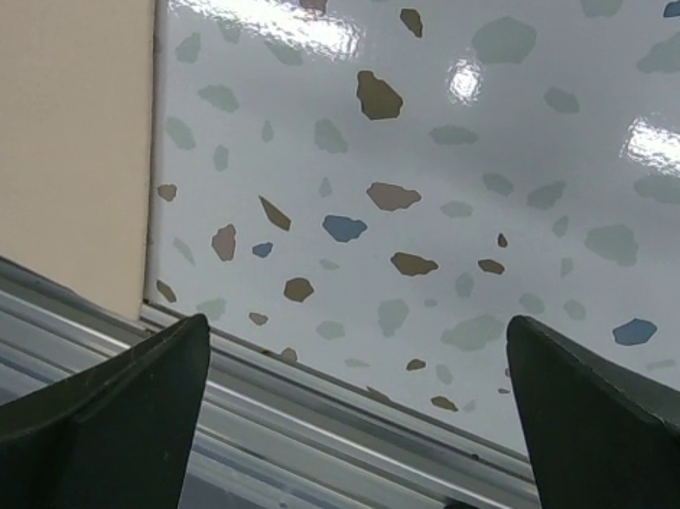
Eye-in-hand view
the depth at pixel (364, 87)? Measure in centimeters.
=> The camera is 20.3 cm from pixel (364, 87).
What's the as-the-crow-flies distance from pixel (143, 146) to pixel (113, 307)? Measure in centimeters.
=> 9.7 cm
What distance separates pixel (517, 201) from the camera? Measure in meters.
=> It's roughly 0.204 m from the lens.
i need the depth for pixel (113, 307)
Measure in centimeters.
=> About 29.7 cm.
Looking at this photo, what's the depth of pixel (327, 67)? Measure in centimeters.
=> Roughly 20.4 cm.
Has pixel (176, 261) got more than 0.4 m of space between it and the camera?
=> No
